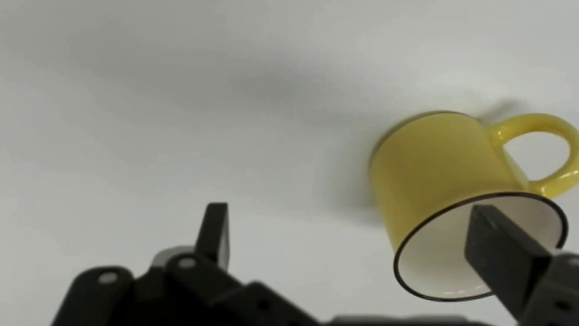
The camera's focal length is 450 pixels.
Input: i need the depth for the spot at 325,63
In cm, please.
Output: 26 cm.
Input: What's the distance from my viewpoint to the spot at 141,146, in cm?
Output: 29 cm.
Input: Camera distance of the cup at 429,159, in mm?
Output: 256 mm.
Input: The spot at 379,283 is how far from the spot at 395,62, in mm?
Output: 230 mm.
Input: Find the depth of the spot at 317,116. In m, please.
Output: 0.29 m.
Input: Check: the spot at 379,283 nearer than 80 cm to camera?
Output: Yes.
